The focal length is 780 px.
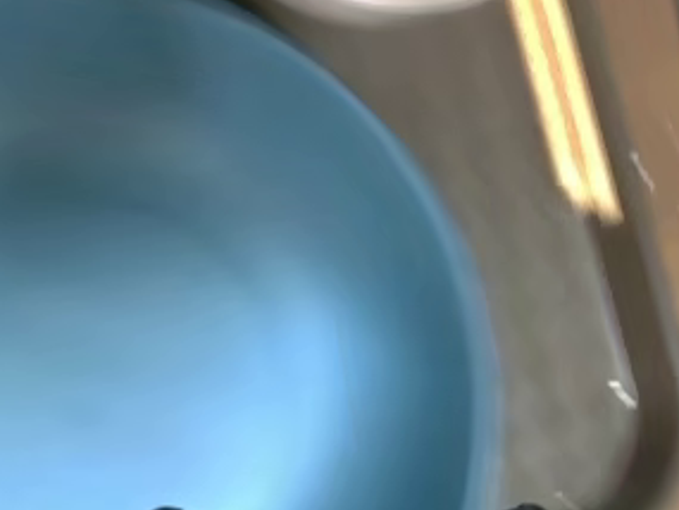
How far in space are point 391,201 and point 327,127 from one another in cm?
2.7

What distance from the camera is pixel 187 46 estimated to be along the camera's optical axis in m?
0.198

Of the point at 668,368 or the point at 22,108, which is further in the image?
the point at 668,368

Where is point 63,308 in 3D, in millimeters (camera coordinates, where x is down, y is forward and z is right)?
(15, 213, -76)

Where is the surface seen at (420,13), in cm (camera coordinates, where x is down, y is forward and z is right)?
(-7.7, 24.7, 2.6)

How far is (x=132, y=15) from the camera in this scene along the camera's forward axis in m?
0.189

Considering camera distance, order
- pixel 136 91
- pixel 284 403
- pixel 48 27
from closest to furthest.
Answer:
pixel 48 27 < pixel 136 91 < pixel 284 403

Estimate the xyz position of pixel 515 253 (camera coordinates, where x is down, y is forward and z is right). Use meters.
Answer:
(0.000, 0.250, 0.057)

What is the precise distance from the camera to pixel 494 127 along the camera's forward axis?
250mm

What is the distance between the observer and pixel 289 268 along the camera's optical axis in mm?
229

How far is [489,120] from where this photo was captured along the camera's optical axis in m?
0.250

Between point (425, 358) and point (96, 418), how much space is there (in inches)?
3.67

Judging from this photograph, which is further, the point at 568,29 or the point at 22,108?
the point at 568,29

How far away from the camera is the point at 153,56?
199mm

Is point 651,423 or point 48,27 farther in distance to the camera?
point 651,423

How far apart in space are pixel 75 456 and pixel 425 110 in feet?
0.478

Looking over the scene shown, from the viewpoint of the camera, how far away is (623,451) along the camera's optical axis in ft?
0.837

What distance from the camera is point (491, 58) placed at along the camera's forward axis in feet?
0.826

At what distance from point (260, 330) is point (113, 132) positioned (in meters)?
0.069

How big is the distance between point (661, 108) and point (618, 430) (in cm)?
11.1

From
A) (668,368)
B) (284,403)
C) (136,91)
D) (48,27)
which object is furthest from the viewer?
(668,368)

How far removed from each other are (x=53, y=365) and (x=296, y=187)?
0.084 meters

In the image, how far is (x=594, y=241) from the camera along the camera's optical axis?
25.6cm
